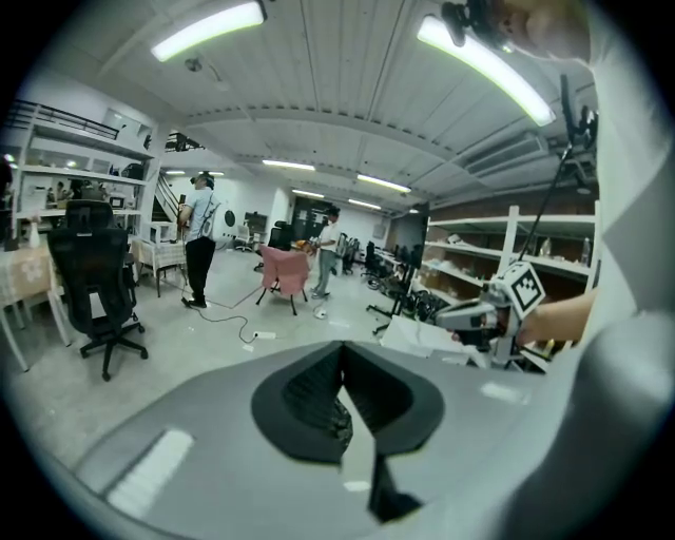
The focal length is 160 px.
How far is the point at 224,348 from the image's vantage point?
1176mm

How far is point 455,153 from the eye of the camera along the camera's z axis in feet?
6.453

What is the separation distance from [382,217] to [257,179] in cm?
436.3

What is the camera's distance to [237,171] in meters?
4.398

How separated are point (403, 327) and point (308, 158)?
4.281 meters

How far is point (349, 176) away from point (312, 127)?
1.863 metres

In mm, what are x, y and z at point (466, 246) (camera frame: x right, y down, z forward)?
(1997, -313, 2114)

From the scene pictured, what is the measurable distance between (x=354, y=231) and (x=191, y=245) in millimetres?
4552

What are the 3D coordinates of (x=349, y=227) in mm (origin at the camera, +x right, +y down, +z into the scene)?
(329, -1303, 5234)

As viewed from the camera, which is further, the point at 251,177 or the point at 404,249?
the point at 251,177

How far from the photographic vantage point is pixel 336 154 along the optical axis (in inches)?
126.73

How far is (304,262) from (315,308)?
86.8cm

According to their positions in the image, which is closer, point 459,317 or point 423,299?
point 459,317

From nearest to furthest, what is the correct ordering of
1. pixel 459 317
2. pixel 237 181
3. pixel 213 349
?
pixel 459 317 → pixel 213 349 → pixel 237 181

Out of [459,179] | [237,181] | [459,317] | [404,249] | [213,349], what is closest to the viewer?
[459,317]

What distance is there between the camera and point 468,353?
1351 millimetres

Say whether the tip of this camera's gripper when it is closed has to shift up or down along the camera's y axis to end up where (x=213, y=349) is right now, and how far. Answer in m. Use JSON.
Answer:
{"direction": "down", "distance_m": 0.701}

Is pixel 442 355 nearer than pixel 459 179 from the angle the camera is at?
Yes

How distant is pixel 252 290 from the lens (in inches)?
97.10

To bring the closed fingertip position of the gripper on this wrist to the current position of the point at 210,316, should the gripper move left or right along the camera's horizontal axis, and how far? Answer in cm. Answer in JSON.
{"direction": "left", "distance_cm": 150.9}

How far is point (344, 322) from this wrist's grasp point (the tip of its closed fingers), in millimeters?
2252

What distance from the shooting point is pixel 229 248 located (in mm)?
4932

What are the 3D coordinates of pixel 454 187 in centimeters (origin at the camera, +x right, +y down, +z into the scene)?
(276.4, -191.4, 314.2)

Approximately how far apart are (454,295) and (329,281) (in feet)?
9.098

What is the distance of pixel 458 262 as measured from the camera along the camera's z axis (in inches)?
117.17

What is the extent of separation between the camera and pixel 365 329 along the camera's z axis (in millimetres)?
2142

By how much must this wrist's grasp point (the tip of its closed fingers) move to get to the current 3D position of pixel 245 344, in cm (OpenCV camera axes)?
(-92.4, 70.7, 121.1)
